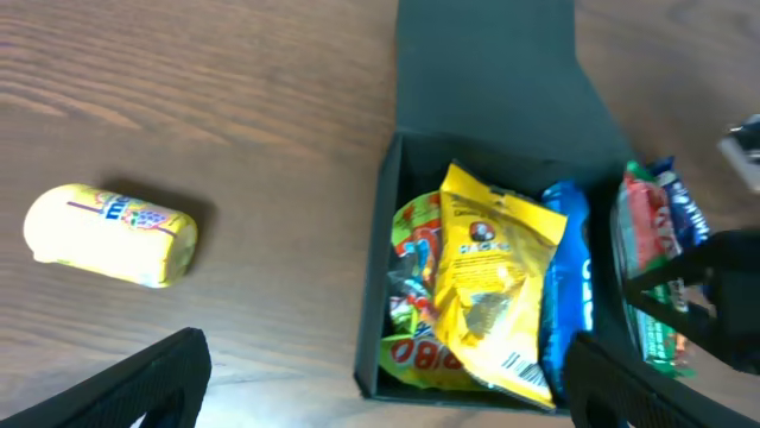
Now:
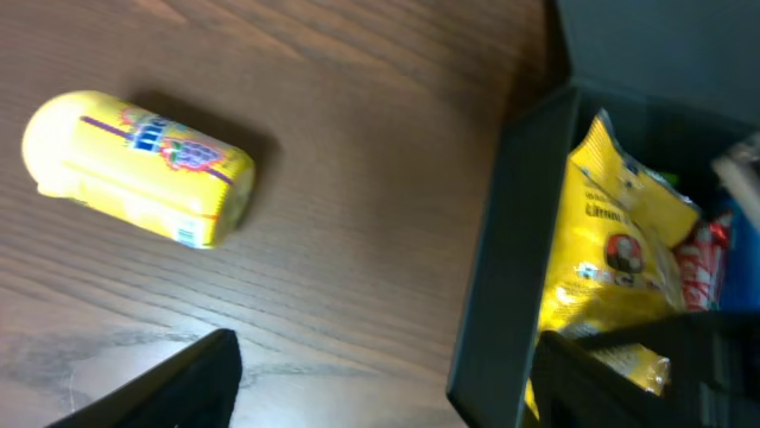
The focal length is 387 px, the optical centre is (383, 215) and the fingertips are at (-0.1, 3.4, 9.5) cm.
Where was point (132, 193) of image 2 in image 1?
[104, 250]
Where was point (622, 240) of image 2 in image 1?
[479, 225]
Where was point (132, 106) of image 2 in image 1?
[103, 191]
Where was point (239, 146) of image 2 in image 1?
[183, 211]
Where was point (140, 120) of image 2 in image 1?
[109, 200]
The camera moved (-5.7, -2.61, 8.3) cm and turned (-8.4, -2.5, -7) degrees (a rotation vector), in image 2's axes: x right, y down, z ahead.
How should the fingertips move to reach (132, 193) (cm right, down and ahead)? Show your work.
Same point in image 1: (104, 250)
Lens distortion: small
Corrected for the turn = (104, 250) rotated by (8.4, 2.5, 7) degrees = (129, 161)
Disparity in y = 161 - 193 = -32 px
Pixels from centre = 161 - 215 = -54 px
Depth = (focal length · move down - pixels from centre · move ahead) / disparity = (387 · (-2.61) - (-54) · 8.3) / (-32) = (-1010.07 - (-448.2)) / (-32) = -561.87 / (-32) = 17.6 cm
Right of the camera = (x - centre x) · depth / focal length = (132 - 383) · 17.6 / 387 = -11.4 cm
Down from the camera = (y - centre y) · depth / focal length = (193 - 215) · 17.6 / 387 = -1.0 cm
Offset = (right, down, depth) - fingertips = (-11.4, -1.0, 17.6) - (-0.1, 3.4, 9.5) = (-11.3, -4.4, 8.1) cm
Is that point where the fingertips would close? no
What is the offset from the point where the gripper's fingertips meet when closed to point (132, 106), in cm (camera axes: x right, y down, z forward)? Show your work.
Same point in image 1: (103, 191)
Lens distortion: small
Corrected for the turn = (103, 191) rotated by (8.4, 2.5, 7) degrees = (129, 102)
Disparity in y = 102 - 106 = -4 px, too small to triangulate
Depth ≈ 19.2 cm
Right of the camera ≈ -12.6 cm
Down from the camera ≈ -5.5 cm
Offset = (right, down, depth) - fingertips = (-12.6, -5.5, 19.2) - (-0.1, 3.4, 9.5) = (-12.5, -8.9, 9.7) cm
Is that point where the fingertips would close? no
